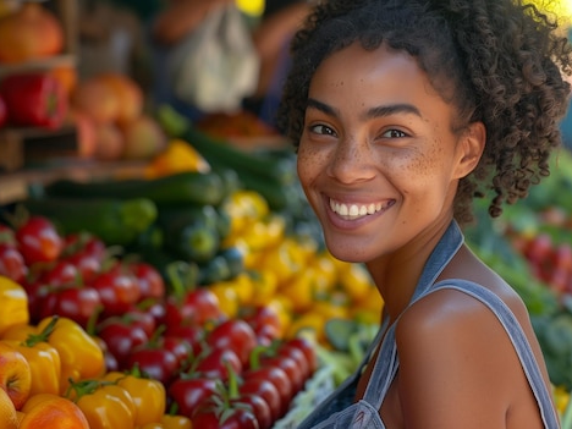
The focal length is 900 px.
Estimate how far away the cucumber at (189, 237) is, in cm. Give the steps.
Opposite edges: (158, 223), (217, 223)
Actual span: about 26.2 cm
Span in the image = 217 - 158 = 59 px
Depth = focal length * actual span / span in the image = 900 * 26.2 / 59 = 399.7 cm
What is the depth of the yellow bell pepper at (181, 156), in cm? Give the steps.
Opposite edges: (144, 173), (209, 166)
Actual span: about 37.3 cm
Span in the image = sqrt((209 - 144)^2 + (173 - 166)^2) = 65 px
Depth = focal length * actual span / span in the image = 900 * 37.3 / 65 = 516.5 cm
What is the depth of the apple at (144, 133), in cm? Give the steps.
Opposite edges: (143, 114), (143, 158)
Actual span: about 26.1 cm
Span in the image = 158 - 114 = 44 px
Depth = focal length * actual span / span in the image = 900 * 26.1 / 44 = 533.9 cm
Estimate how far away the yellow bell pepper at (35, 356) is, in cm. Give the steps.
Opposite edges: (55, 316), (54, 394)
Actual span: about 18.1 cm
Span in the image = sqrt((55 - 54)^2 + (394 - 316)^2) = 78 px
Depth = focal length * actual span / span in the image = 900 * 18.1 / 78 = 208.8 cm
